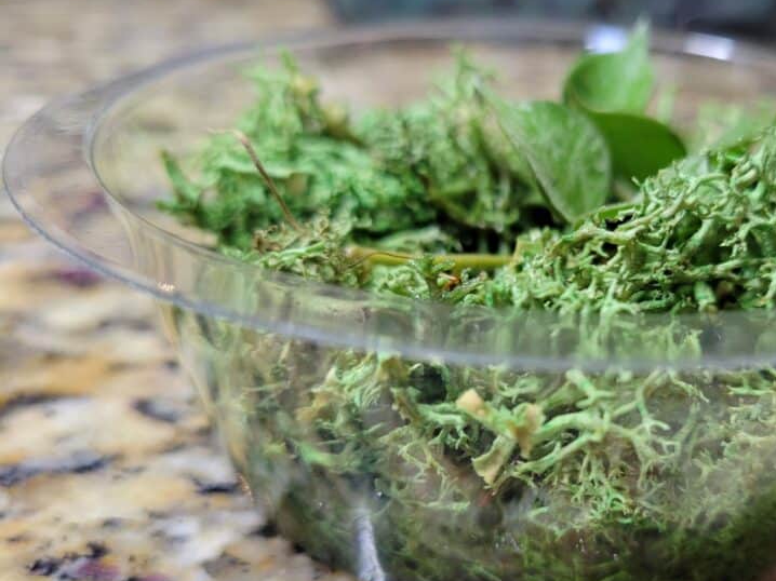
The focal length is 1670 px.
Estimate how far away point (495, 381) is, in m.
0.132
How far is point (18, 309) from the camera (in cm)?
19.6
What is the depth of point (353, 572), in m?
0.155
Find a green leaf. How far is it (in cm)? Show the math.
Position in the image: (559, 153)
Opposite edges: (497, 99), (601, 203)
Apparent size = √((601 - 497)² + (203 - 99)²) = 147 px
Actual size ≈ 1.4 cm
Distance from the camera = focal length · actual size / apparent size = 1670 · 1.4 / 147 = 15.9 cm
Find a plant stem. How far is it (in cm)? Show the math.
Position in the image: (442, 258)
Opposite edges: (347, 251), (510, 260)
Apparent size = √((510 - 347)² + (260 - 251)²) = 163 px
Actual size ≈ 1.5 cm
Distance from the camera = focal length · actual size / apparent size = 1670 · 1.5 / 163 = 15.4 cm
